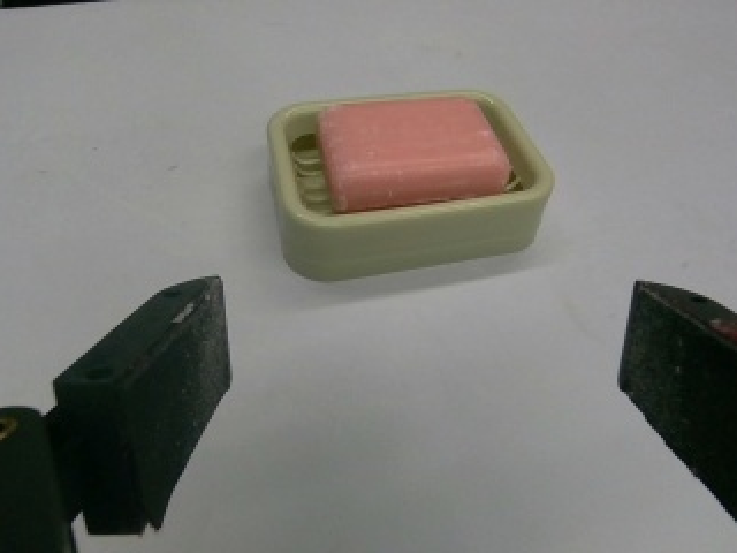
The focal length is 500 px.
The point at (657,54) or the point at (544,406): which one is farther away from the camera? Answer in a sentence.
It's the point at (657,54).

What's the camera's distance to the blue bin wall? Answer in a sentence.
I don't see the blue bin wall anywhere in the frame.

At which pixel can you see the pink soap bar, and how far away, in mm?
(408,148), 208 mm

